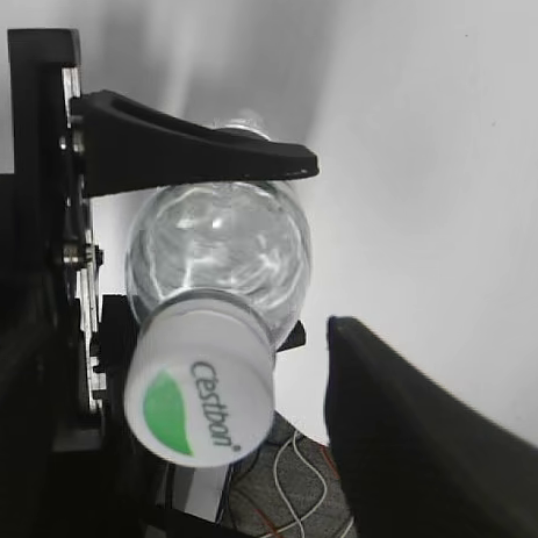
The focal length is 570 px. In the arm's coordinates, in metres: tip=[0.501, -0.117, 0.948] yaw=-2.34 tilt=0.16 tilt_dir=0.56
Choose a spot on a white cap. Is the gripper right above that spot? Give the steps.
White cap: pixel (200, 380)
Where the gripper would land: (191, 365)
Offset right in the image ≈ 0.003 m
Offset up in the image ≈ 0.004 m
Image right, in the arm's axes = (cos(yaw), sin(yaw)) = (cos(-2.34), sin(-2.34)) = (-0.696, -0.718)
Image up, in the arm's axes = (-sin(yaw), cos(yaw)) = (0.718, -0.696)
Move = offset right × image right + offset up × image up = 0.003 × (-0.696, -0.718) + 0.004 × (0.718, -0.696) = (0.001, -0.005) m
New position = tip + move = (0.501, -0.117) + (0.001, -0.005) = (0.502, -0.122) m
Length of the move = √(0.001² + (-0.005)²) = 0.005 m
Lined up (within 0.02 m)? 0.005 < 0.02, so yes
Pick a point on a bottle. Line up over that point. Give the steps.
Bottle: pixel (219, 252)
Where the gripper would land: (191, 365)
Offset right in the image ≈ 0.002 m
Offset up in the image ≈ 0.009 m
Image right, in the arm's axes = (cos(yaw), sin(yaw)) = (cos(-2.34), sin(-2.34)) = (-0.696, -0.718)
Image up, in the arm's axes = (-sin(yaw), cos(yaw)) = (0.718, -0.696)
Move = offset right × image right + offset up × image up = 0.002 × (-0.696, -0.718) + 0.009 × (0.718, -0.696) = (0.005, -0.008) m
New position = tip + move = (0.501, -0.117) + (0.005, -0.008) = (0.506, -0.125) m
Length of the move = √(0.005² + (-0.008)²) = 0.009 m
Lined up to begin with (within 0.02 m)? 0.009 < 0.02, so yes
